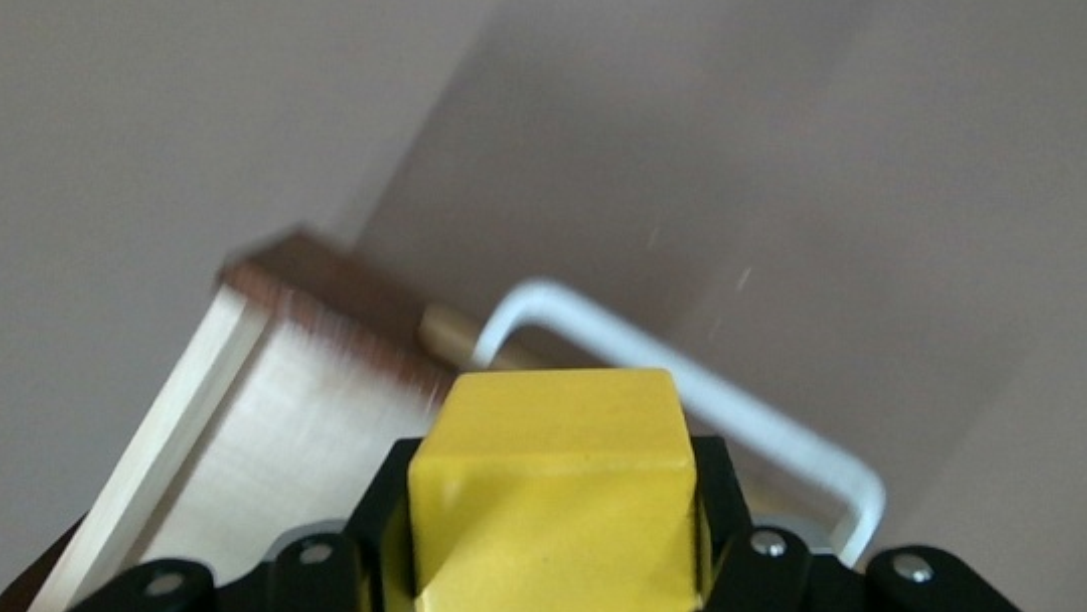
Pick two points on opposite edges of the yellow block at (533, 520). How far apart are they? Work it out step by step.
True size ≈ 4.7 cm
Edge pixels: (411, 520), (693, 520)
Size in the image = 693 - 411 = 282 px
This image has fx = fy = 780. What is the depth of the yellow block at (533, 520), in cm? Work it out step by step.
Depth = focal length · true size / size in the image = 780 · 4.7 / 282 = 13.0 cm
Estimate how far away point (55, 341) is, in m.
0.402
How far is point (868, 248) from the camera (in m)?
0.424
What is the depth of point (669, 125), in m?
0.405
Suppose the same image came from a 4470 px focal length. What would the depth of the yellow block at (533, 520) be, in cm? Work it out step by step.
Depth = focal length · true size / size in the image = 4470 · 4.7 / 282 = 74.5 cm
